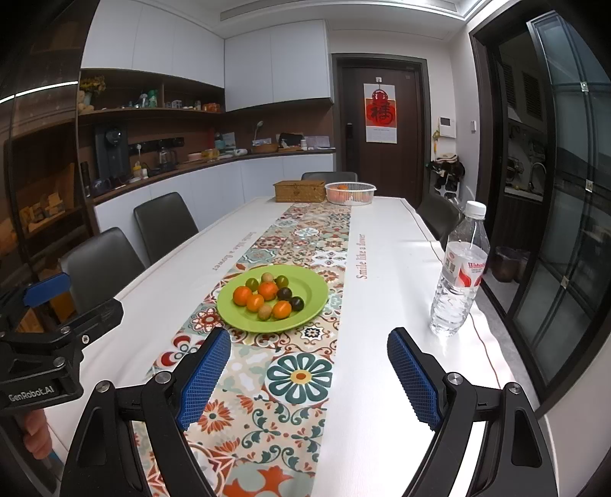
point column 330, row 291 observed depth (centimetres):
49
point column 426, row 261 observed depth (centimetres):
58
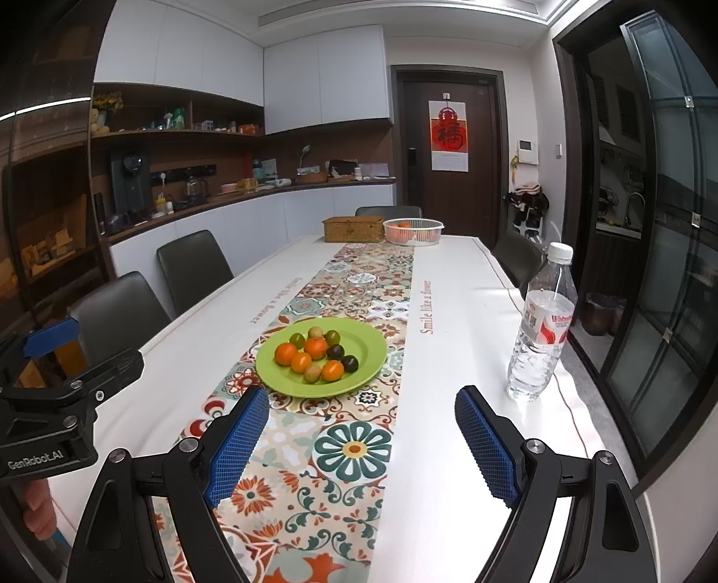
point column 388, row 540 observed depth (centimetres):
18
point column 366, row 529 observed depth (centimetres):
20
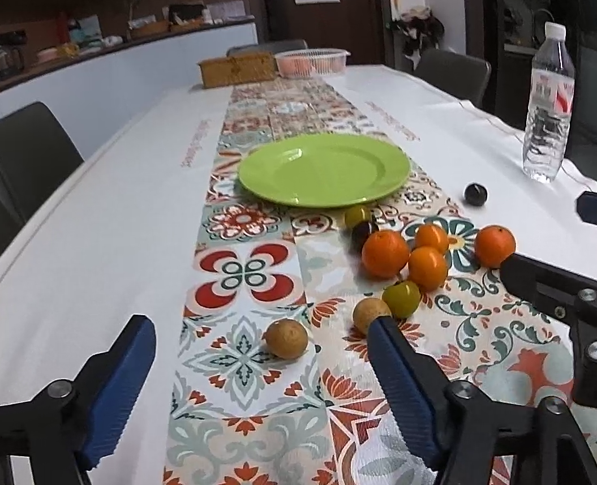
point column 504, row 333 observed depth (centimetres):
23
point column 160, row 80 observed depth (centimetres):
185
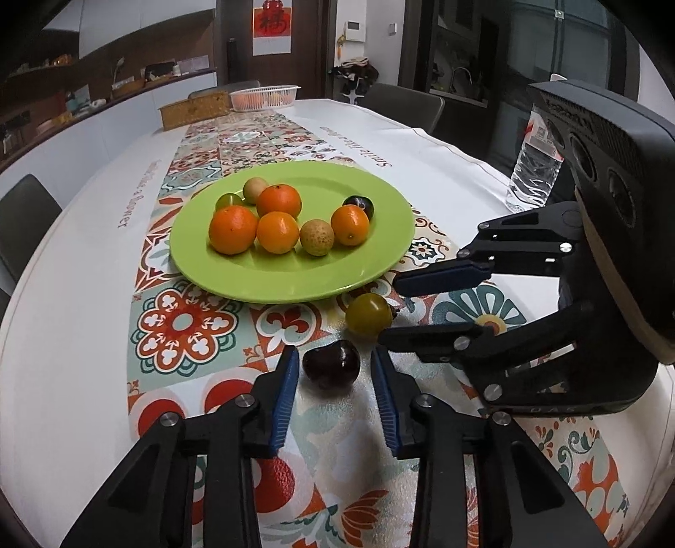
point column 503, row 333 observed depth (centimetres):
9
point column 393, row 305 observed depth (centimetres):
17
